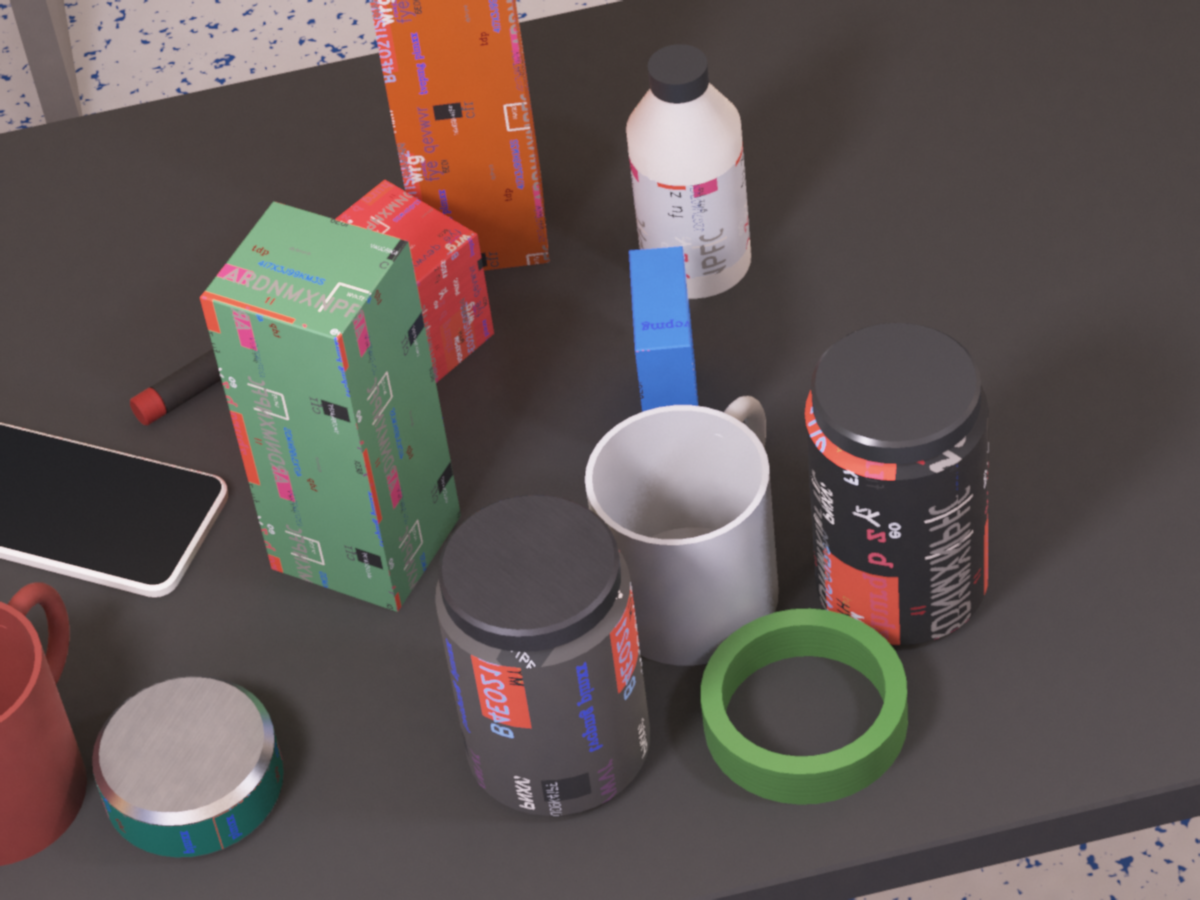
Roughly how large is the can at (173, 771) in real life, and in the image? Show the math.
Real size ~ 8.3 cm
Edge pixels: (101, 795), (275, 738)
Size in the image = sqrt((275 - 101)**2 + (795 - 738)**2) = 183 px
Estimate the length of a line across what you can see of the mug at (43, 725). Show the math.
Real size ~ 12.3 cm
Edge pixels: (43, 583), (43, 849)
Size in the image = 849 - 583 = 266 px
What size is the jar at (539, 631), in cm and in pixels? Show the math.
Real size ~ 15.3 cm
Edge pixels: (517, 497), (570, 813)
Size in the image = sqrt((570 - 517)**2 + (813 - 497)**2) = 320 px
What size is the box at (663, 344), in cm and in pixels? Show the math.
Real size ~ 8.0 cm
Edge pixels: (654, 248), (669, 405)
Size in the image = sqrt((669 - 654)**2 + (405 - 248)**2) = 158 px
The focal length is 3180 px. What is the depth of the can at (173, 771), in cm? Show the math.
Depth = focal length * real size / size in the image = 3180 * 8.3 / 183 = 144.2 cm
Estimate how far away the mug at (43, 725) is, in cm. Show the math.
Depth = focal length * real size / size in the image = 3180 * 12.3 / 266 = 147.0 cm
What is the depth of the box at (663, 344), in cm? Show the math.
Depth = focal length * real size / size in the image = 3180 * 8.0 / 158 = 161.0 cm
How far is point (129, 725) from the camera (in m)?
1.48
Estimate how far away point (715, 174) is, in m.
1.61
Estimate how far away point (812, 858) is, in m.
1.44
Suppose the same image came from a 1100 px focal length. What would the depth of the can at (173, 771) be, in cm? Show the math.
Depth = focal length * real size / size in the image = 1100 * 8.3 / 183 = 49.9 cm
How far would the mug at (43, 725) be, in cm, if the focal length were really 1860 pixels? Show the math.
Depth = focal length * real size / size in the image = 1860 * 12.3 / 266 = 86.0 cm
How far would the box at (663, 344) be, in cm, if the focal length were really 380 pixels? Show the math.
Depth = focal length * real size / size in the image = 380 * 8.0 / 158 = 19.2 cm
